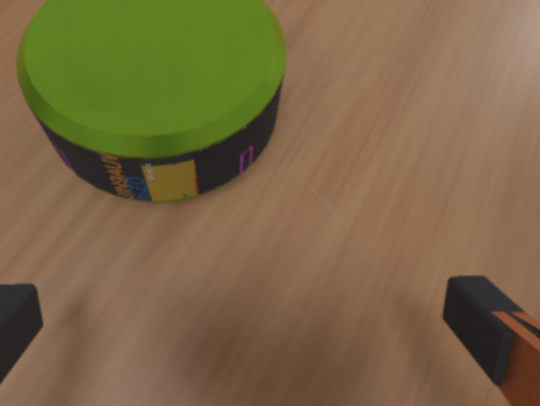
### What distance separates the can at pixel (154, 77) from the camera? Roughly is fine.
5 inches

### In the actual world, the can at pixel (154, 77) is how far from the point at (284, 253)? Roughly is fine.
3 inches

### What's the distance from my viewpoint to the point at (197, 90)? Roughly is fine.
5 inches

